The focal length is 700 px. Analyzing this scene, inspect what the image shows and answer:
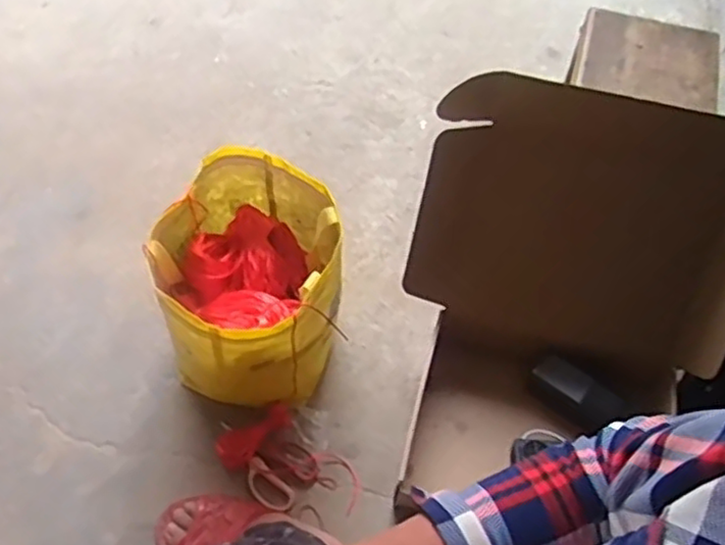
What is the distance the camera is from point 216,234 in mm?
934

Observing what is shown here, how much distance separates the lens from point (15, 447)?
910 mm

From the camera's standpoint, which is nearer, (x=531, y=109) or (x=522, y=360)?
(x=531, y=109)

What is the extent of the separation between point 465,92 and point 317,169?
1.404ft

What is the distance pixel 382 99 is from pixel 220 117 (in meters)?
0.298

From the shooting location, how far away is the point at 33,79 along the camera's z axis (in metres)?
1.265

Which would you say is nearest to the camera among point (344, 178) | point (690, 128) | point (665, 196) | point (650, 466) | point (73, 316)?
point (650, 466)

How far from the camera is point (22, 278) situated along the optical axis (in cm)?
103.7

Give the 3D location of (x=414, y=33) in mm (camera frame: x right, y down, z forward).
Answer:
(104, -478, 1397)

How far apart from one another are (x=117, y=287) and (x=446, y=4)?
2.911 ft

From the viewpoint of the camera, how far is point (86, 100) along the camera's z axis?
1252 millimetres

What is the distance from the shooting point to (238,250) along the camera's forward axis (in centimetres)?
93.4

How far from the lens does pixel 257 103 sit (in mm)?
1280

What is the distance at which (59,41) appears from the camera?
1.328m

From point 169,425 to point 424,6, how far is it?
0.996m

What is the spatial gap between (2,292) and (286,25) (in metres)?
0.733

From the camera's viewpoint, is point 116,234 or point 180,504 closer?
point 180,504

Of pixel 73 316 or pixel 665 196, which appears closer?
pixel 665 196

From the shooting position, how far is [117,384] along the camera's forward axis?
95.5 centimetres

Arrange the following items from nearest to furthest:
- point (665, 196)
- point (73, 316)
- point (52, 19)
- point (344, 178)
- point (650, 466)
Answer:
point (650, 466)
point (665, 196)
point (73, 316)
point (344, 178)
point (52, 19)

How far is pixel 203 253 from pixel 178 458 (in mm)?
273

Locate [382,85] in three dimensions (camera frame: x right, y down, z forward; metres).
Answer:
(0.038, -0.352, 1.313)

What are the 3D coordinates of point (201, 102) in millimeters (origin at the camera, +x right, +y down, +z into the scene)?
(-294, -310, 1270)
